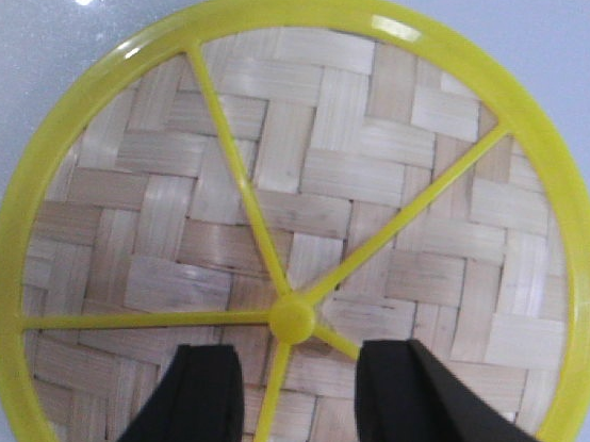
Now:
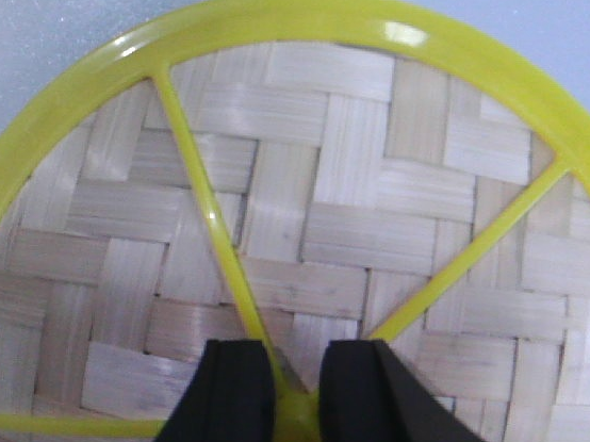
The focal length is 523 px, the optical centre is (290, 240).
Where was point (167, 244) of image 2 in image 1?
[196, 178]
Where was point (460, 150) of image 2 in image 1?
[424, 114]
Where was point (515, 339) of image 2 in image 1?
[465, 259]
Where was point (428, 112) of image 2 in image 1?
[400, 84]
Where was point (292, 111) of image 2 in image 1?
[295, 79]
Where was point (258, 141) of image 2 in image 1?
[268, 101]
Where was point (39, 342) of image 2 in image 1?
[90, 256]
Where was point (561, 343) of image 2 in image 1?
[501, 265]
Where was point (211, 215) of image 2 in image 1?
[231, 156]
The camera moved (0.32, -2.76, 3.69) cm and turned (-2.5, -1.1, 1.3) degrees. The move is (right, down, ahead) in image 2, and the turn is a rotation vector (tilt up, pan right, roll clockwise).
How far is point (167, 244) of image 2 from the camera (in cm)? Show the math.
Match in image 1: (196, 178)
Lens distortion: small
With the camera's turn undone = (196, 178) rotated by (2.5, 1.1, -1.3) degrees = (204, 157)
Disparity in y = 157 - 244 = -87 px
Pixels from centre = 157 - 240 = -83 px
Depth = (focal length × move down - pixels from centre × move ahead) / disparity = (523 × (-2.76) - (-83) × 3.69) / (-87) = (-1443.48 - (-306.27)) / (-87) = -1137.21 / (-87) = 13.1 cm
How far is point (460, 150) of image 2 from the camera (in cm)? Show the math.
Match in image 1: (424, 114)
Lens distortion: small
With the camera's turn undone = (424, 114) rotated by (2.5, 1.1, -1.3) degrees = (433, 86)
Disparity in y = 86 - 150 = -64 px
Pixels from centre = 86 - 240 = -154 px
Depth = (focal length × move down - pixels from centre × move ahead) / disparity = (523 × (-2.76) - (-154) × 3.69) / (-64) = (-1443.48 - (-568.26)) / (-64) = -875.22 / (-64) = 13.7 cm
